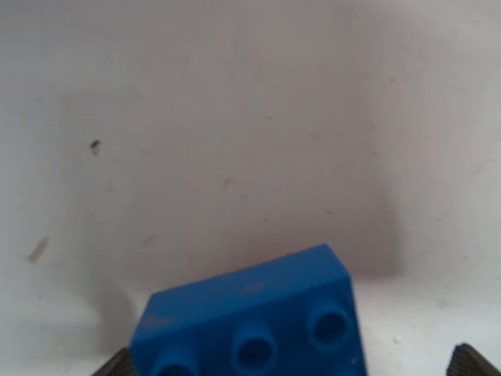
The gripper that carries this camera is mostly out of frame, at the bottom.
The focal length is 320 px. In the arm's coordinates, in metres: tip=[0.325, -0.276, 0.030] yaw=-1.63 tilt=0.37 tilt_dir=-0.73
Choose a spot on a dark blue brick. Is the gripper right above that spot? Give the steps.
Dark blue brick: at (257, 373)
Where the gripper would land: (291, 359)
Offset right in the image ≈ -0.013 m
Offset up in the image ≈ 0.015 m (measured parallel to the ground, though from here the point appears below the landing spot)
Image right, in the arm's axes = (cos(yaw), sin(yaw)) = (cos(-1.63), sin(-1.63)) = (-0.059, -0.998)
Image up, in the arm's axes = (-sin(yaw), cos(yaw)) = (0.998, -0.059)
Move = offset right × image right + offset up × image up = -0.013 × (-0.059, -0.998) + 0.015 × (0.998, -0.059) = (0.016, 0.012) m
New position = tip + move = (0.325, -0.276) + (0.016, 0.012) = (0.341, -0.264) m
Length of the move = √(0.016² + 0.012²) = 0.02000 m
Lined up (within 0.02 m)? 0.02000 ≥ 0.02, so no
